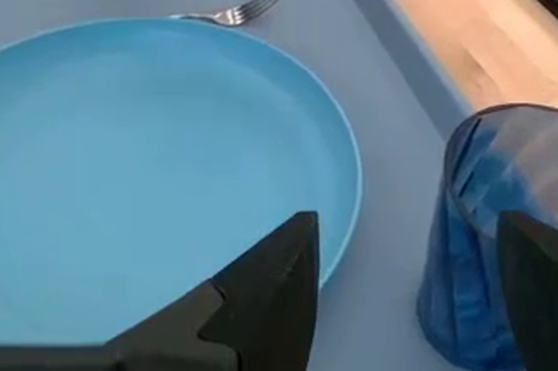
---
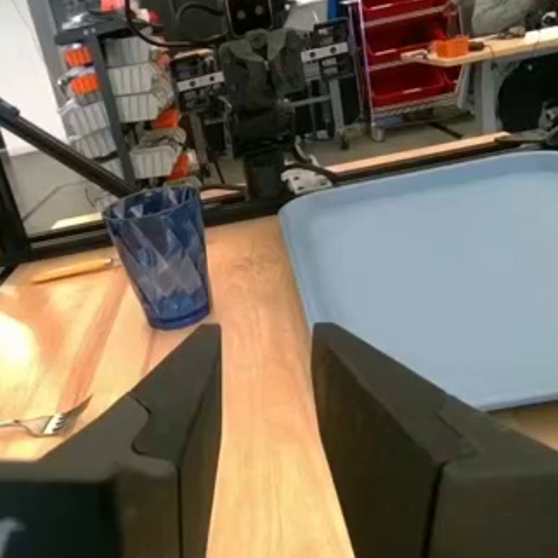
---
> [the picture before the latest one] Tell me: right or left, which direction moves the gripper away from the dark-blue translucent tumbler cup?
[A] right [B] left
[B] left
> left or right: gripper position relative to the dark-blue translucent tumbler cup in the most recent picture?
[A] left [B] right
[B] right
